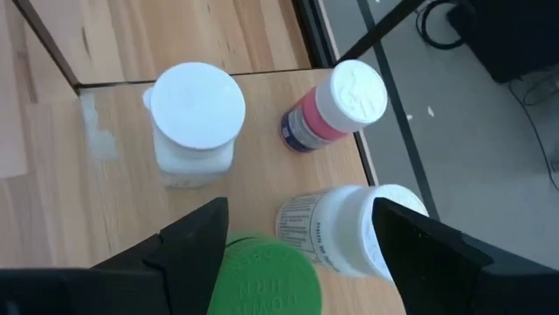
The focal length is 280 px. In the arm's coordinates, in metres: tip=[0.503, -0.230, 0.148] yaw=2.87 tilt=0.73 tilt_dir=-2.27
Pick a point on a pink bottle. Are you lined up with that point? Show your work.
Pink bottle: at (336, 104)
Going straight down, the gripper lands at: (243, 222)
Gap right in the image ≈ 0.030 m
Gap up in the image ≈ 0.058 m
Image right, in the arm's axes = (cos(yaw), sin(yaw)) = (cos(2.87), sin(2.87)) = (-0.963, 0.268)
Image up, in the arm's axes = (-sin(yaw), cos(yaw)) = (-0.268, -0.963)
Move = gap right × image right + gap up × image up = 0.030 × (-0.963, 0.268) + 0.058 × (-0.268, -0.963) = (-0.044, -0.048) m
Target = tip + move = (0.503, -0.230) + (-0.044, -0.048) = (0.459, -0.278) m
Length of the move = √((-0.044)² + (-0.048)²) = 0.065 m
Lined up (within 0.02 m)? 0.065 ≥ 0.02, so no
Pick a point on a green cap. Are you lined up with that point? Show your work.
Green cap: at (265, 276)
Going straight down, the gripper lands at: (243, 222)
Gap right in the image ≈ -0.015 m (measured in the arm's xy plane; from this camera angle, the point appears right of the landing spot)
Gap up in the image ≈ -0.025 m
Image right, in the arm's axes = (cos(yaw), sin(yaw)) = (cos(2.87), sin(2.87)) = (-0.963, 0.268)
Image up, in the arm's axes = (-sin(yaw), cos(yaw)) = (-0.268, -0.963)
Move = gap right × image right + gap up × image up = -0.015 × (-0.963, 0.268) + (-0.025) × (-0.268, -0.963) = (0.021, 0.020) m
Target = tip + move = (0.503, -0.230) + (0.021, 0.020) = (0.524, -0.210) m
Length of the move = √(0.021² + 0.020²) = 0.029 m
Lined up (within 0.02 m)? 0.029 ≥ 0.02, so no
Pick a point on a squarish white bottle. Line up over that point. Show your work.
Squarish white bottle: at (194, 122)
Going straight down, the gripper lands at: (243, 222)
Gap right in the image ≈ -0.043 m
Gap up in the image ≈ 0.033 m
Image right, in the arm's axes = (cos(yaw), sin(yaw)) = (cos(2.87), sin(2.87)) = (-0.963, 0.268)
Image up, in the arm's axes = (-sin(yaw), cos(yaw)) = (-0.268, -0.963)
Move = gap right × image right + gap up × image up = -0.043 × (-0.963, 0.268) + 0.033 × (-0.268, -0.963) = (0.033, -0.043) m
Target = tip + move = (0.503, -0.230) + (0.033, -0.043) = (0.536, -0.273) m
Length of the move = √(0.033² + (-0.043)²) = 0.054 m
Lined up before moving (within 0.02 m)? 0.054 ≥ 0.02, so no
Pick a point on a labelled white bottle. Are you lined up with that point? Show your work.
Labelled white bottle: at (350, 232)
Going straight down, the gripper lands at: (243, 222)
Gap right in the image ≈ 0.030 m
Gap up in the image ≈ -0.009 m
Image right, in the arm's axes = (cos(yaw), sin(yaw)) = (cos(2.87), sin(2.87)) = (-0.963, 0.268)
Image up, in the arm's axes = (-sin(yaw), cos(yaw)) = (-0.268, -0.963)
Move = gap right × image right + gap up × image up = 0.030 × (-0.963, 0.268) + (-0.009) × (-0.268, -0.963) = (-0.026, 0.017) m
Target = tip + move = (0.503, -0.230) + (-0.026, 0.017) = (0.477, -0.213) m
Length of the move = √((-0.026)² + 0.017²) = 0.031 m
Lined up (within 0.02 m)? 0.031 ≥ 0.02, so no
